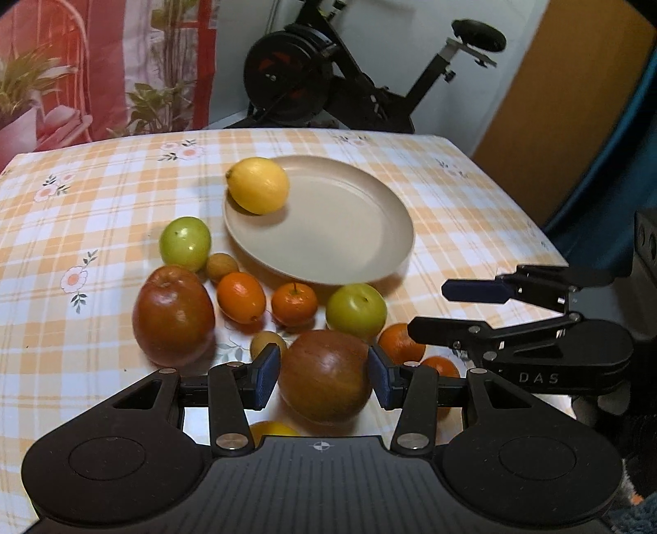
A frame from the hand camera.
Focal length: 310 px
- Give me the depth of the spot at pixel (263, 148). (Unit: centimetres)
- Approximately 40.0 cm.
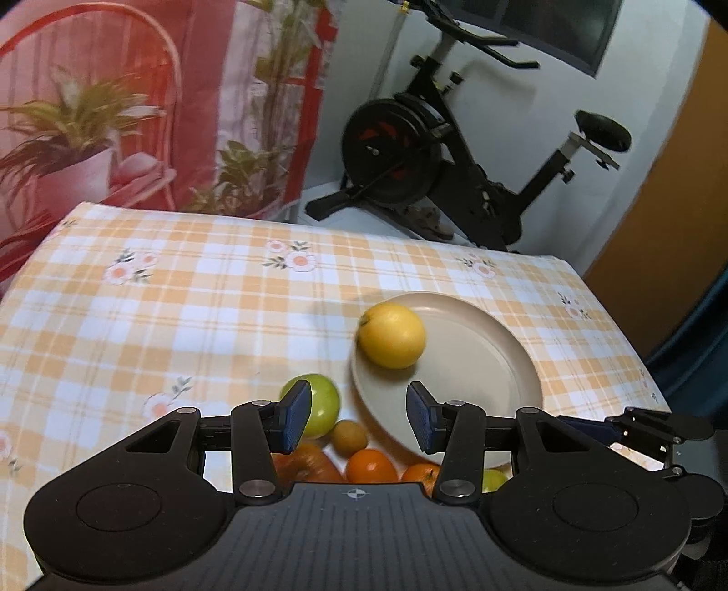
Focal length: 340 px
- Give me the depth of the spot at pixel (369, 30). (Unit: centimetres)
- Approximately 110.5 cm.
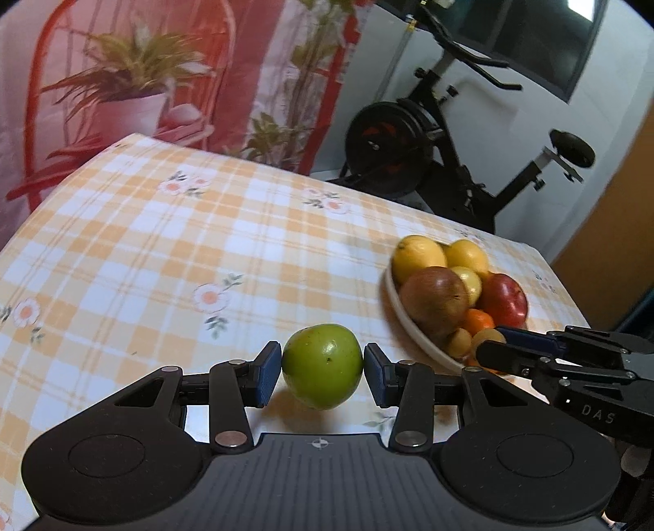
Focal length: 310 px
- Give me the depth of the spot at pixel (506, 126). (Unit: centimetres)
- Approximately 110.7 cm.
